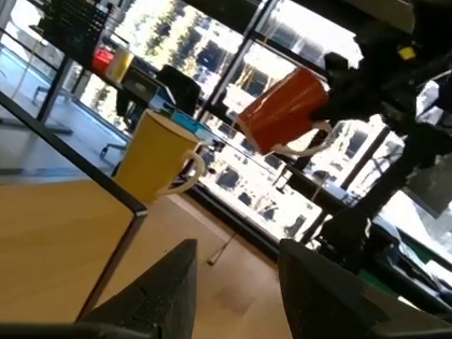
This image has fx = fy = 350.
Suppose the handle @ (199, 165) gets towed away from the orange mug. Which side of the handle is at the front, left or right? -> left
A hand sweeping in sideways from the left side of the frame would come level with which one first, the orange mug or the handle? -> the handle
